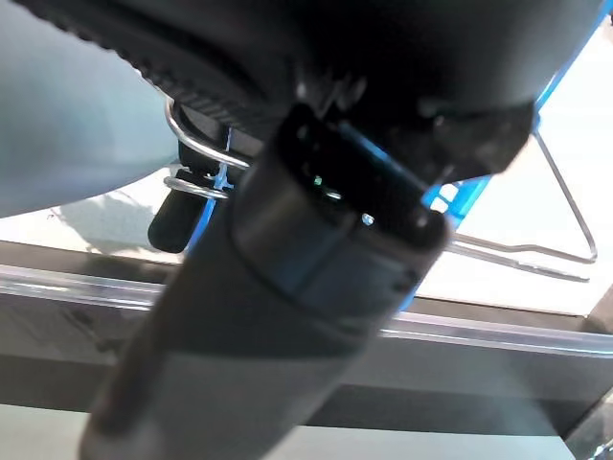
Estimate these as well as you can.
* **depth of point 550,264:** 57 cm.
